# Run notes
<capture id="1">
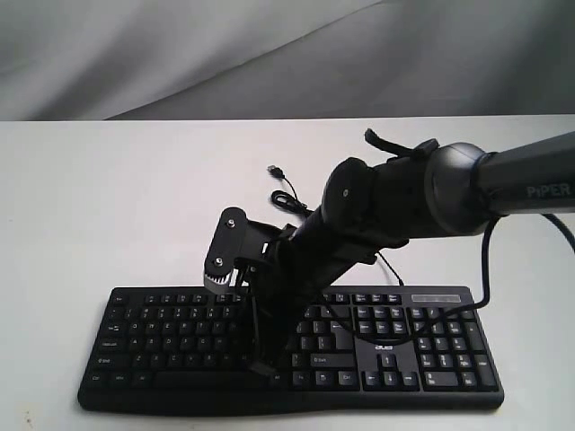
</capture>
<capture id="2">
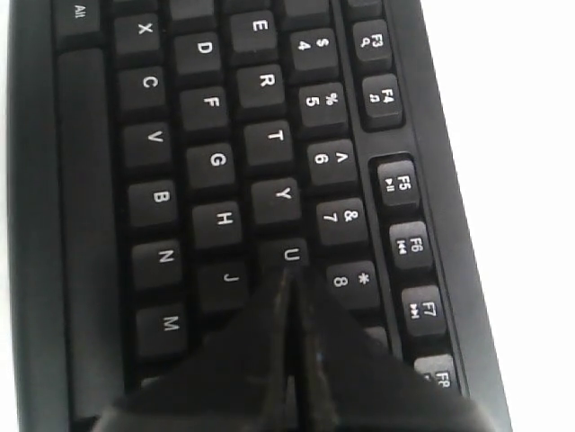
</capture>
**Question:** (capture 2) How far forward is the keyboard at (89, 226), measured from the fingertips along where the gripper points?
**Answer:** 0.026 meters

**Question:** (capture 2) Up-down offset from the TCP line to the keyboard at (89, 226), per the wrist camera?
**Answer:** up: 0.017 meters

